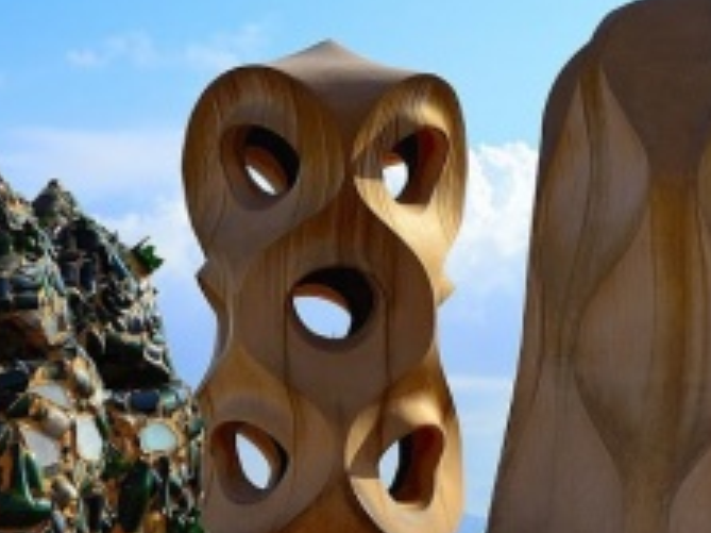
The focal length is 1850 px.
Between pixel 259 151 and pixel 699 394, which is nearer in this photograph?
pixel 699 394

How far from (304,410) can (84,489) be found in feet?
39.8

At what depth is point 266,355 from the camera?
707 inches

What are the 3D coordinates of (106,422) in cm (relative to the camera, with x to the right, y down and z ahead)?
(-80, 50, 594)

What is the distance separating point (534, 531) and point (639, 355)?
1658 mm

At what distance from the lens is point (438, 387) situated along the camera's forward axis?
1865 centimetres

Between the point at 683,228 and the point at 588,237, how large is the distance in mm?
911

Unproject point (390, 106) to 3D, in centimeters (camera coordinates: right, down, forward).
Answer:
(35, -158, 1831)

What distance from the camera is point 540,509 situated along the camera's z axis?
1472 centimetres

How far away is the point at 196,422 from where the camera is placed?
6.46 metres

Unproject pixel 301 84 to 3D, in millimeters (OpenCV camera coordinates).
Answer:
(-535, -1793, 18222)

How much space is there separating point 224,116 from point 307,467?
365cm

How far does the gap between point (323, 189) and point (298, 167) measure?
1.63ft

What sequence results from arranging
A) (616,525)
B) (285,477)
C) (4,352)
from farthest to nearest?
(285,477) > (616,525) > (4,352)

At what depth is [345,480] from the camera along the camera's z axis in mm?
17596

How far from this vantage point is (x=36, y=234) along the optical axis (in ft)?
19.5

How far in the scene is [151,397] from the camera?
6176 millimetres

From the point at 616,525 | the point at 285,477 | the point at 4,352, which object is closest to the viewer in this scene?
the point at 4,352

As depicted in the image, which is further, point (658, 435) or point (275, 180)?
point (275, 180)

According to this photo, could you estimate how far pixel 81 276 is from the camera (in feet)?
21.1

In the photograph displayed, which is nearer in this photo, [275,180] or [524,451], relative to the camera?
[524,451]

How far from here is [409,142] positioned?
19.4 m

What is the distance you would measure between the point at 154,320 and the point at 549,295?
877 centimetres
